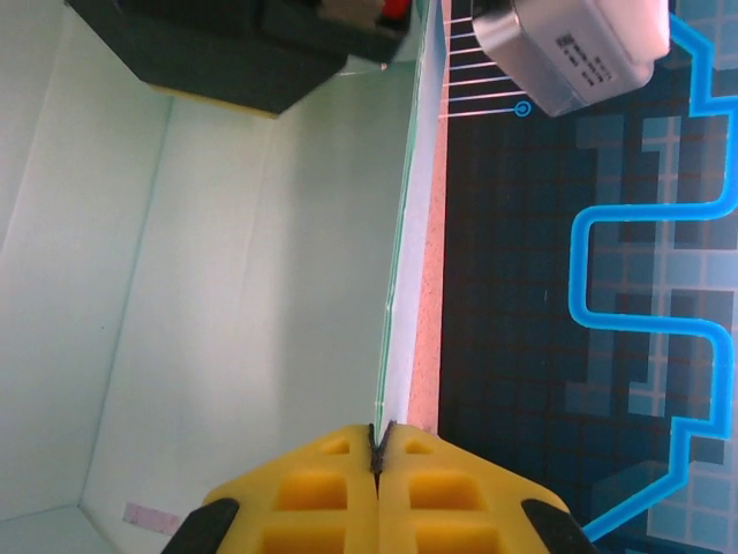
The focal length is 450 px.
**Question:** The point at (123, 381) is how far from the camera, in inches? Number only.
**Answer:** 8.2

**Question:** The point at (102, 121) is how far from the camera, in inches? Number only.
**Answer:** 7.5

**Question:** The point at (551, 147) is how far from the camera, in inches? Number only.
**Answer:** 19.6

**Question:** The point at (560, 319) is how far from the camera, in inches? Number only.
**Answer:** 19.8

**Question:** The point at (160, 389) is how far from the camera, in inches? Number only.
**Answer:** 7.8

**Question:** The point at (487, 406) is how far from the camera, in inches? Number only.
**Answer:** 21.1

